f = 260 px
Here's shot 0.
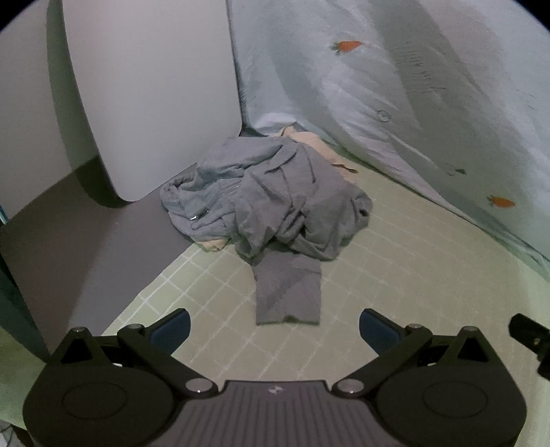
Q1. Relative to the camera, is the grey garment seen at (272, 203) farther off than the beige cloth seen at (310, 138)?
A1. No.

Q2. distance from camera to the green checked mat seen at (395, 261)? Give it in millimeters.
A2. 395 millimeters.

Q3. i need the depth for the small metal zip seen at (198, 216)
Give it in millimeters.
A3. 443 millimeters.

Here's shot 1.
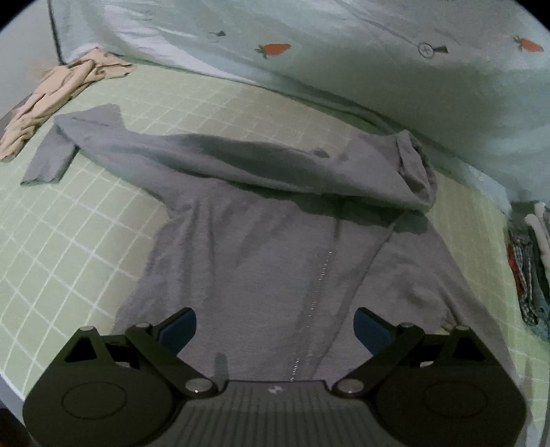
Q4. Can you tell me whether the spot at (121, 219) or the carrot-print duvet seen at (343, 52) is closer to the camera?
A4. The spot at (121, 219).

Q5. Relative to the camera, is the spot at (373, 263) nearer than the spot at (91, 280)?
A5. No.

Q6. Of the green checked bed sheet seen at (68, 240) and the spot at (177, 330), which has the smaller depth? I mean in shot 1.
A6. The spot at (177, 330).

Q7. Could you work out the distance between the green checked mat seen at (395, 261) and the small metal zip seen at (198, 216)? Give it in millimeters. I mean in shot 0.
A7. 356 millimeters.

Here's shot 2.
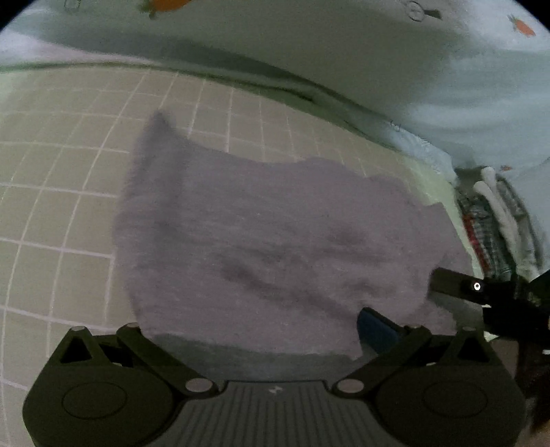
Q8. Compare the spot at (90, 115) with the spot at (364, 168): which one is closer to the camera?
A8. The spot at (90, 115).

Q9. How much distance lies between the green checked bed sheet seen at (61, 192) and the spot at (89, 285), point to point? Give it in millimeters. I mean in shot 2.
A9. 75 millimeters.

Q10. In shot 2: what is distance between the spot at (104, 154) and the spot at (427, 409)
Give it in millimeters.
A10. 234 millimeters.

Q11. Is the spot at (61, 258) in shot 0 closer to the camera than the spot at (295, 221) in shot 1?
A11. No.

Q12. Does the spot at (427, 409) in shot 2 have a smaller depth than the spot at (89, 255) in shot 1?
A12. Yes.

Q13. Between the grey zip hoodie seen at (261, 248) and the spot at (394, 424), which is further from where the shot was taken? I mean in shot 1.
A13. The grey zip hoodie seen at (261, 248).

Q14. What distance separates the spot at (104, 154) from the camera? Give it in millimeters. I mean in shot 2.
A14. 162 millimeters.

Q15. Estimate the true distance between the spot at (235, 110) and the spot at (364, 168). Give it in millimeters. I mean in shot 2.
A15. 178 millimeters.

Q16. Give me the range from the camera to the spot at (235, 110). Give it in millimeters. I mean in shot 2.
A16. 251 millimeters.

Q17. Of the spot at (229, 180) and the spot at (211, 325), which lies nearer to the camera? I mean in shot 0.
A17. The spot at (211, 325).

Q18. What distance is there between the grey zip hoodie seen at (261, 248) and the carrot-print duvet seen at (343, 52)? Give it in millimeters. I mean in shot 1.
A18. 366 millimeters.

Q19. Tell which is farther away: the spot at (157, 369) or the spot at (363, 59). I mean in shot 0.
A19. The spot at (363, 59).

